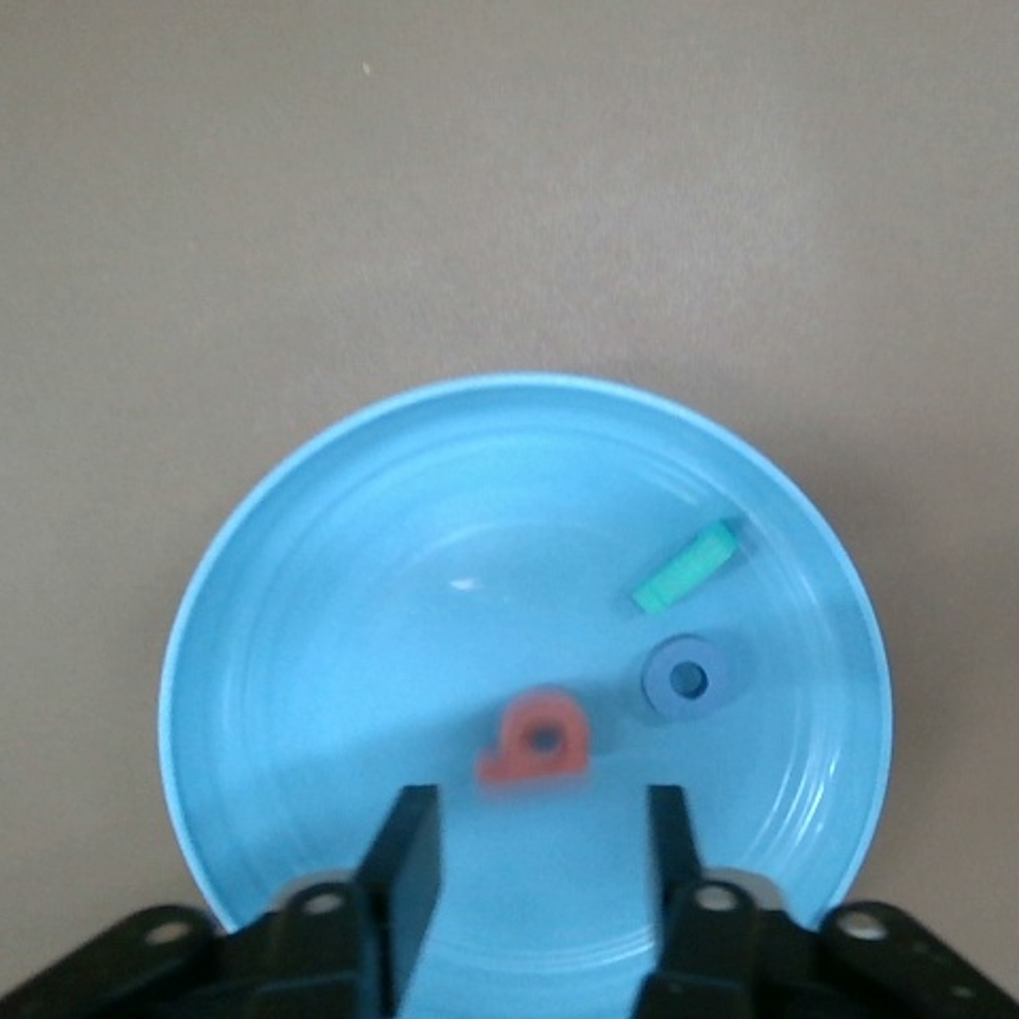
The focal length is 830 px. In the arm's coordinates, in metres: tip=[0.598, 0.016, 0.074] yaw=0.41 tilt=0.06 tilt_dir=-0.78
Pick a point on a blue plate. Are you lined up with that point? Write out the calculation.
Blue plate: pixel (376, 618)
Spot straight below the gripper: (551, 698)
Error right in the image ≈ -0.049 m
Error up in the image ≈ 0.025 m
Image right, in the arm's axes = (cos(yaw), sin(yaw)) = (cos(0.41), sin(0.41)) = (0.917, 0.399)
Image up, in the arm's axes = (-sin(yaw), cos(yaw)) = (-0.399, 0.917)
Move = error right · image right + error up · image up = -0.049 · (0.917, 0.399) + 0.025 · (-0.399, 0.917) = (-0.055, 0.003) m
Target = tip + move = (0.598, 0.016) + (-0.055, 0.003) = (0.543, 0.019) m
Distance to move = √((-0.055)² + 0.003²) = 0.055 m
Lined up (within 0.02 m)? 0.055 ≥ 0.02, so no
